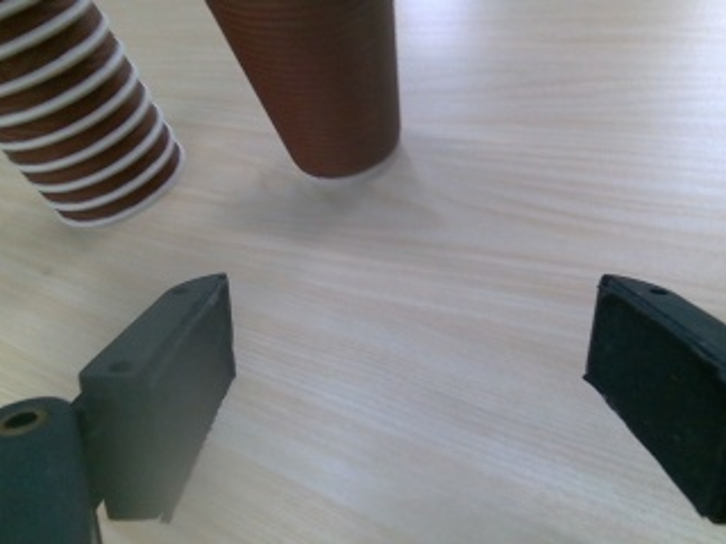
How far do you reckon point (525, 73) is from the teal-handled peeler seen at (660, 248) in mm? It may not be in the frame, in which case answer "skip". skip
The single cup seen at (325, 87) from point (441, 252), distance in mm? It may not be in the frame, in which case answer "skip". 90 mm
